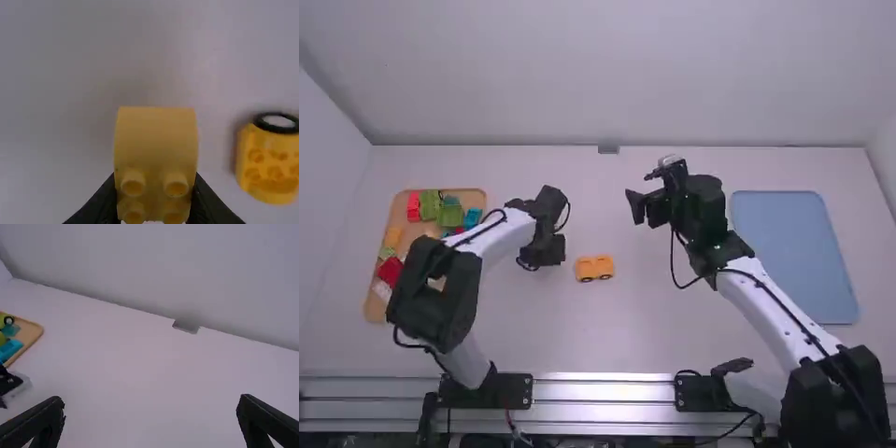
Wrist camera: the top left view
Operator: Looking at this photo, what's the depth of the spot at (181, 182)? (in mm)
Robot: About 70 millimetres
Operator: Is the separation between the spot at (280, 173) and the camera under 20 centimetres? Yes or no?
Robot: Yes
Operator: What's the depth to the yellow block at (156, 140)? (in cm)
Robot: About 7.3 centimetres
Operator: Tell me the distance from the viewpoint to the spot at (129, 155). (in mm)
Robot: About 72 millimetres
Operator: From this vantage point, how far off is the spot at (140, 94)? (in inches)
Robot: About 5.0 inches
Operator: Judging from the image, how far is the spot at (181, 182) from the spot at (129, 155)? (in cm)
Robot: About 2.3 centimetres
